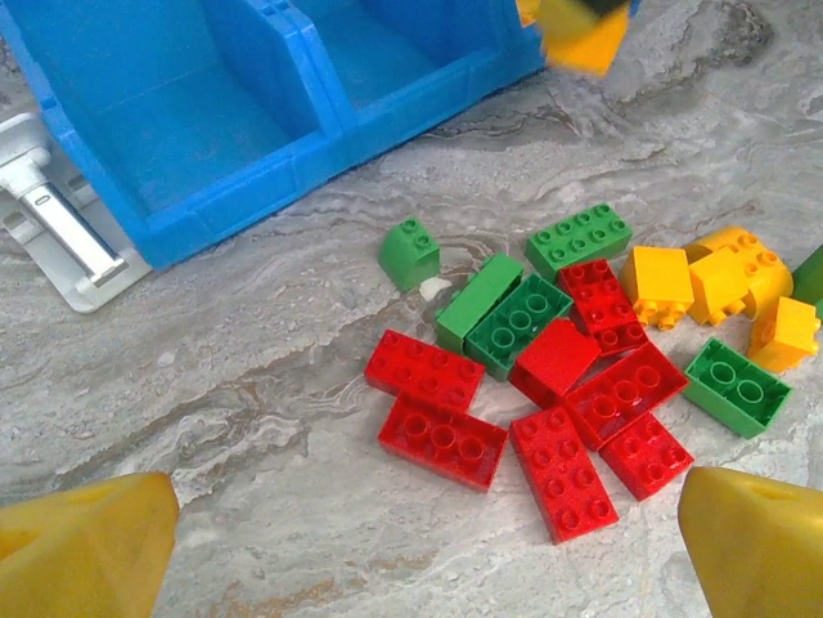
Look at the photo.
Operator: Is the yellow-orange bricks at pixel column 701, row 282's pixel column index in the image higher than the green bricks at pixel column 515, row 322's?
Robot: yes
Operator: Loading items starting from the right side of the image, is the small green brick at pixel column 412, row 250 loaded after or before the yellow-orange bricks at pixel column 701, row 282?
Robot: after
